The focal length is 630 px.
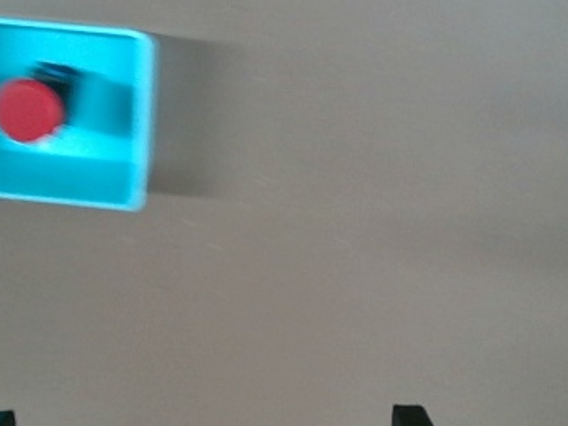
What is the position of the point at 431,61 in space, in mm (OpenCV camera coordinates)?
(99, -102, 427)

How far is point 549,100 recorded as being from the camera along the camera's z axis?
1.441 feet

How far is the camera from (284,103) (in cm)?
43.4

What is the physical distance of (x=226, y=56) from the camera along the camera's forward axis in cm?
42.1

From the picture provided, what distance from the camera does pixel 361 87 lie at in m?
0.432

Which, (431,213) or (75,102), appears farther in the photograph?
(431,213)

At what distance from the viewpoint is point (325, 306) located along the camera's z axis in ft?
1.612

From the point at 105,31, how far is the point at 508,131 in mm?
278

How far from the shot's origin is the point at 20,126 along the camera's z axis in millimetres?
352

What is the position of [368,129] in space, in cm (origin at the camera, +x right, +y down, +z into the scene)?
(5.8, -5.8, 44.2)

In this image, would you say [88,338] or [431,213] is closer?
[431,213]

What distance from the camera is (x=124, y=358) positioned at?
50.3 centimetres

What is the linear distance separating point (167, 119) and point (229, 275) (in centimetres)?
12.6

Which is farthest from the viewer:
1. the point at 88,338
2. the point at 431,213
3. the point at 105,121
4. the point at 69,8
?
the point at 88,338

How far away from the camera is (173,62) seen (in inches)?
16.57

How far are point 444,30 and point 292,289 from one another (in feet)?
0.707

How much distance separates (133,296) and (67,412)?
0.125m

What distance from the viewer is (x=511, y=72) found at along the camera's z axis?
0.431 metres

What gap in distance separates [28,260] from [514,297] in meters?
0.370

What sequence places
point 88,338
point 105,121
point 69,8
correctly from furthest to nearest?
1. point 88,338
2. point 105,121
3. point 69,8

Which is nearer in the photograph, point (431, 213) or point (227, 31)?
point (227, 31)

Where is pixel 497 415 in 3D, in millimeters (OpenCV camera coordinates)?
(173, 165, 532)

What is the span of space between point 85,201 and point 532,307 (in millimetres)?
341
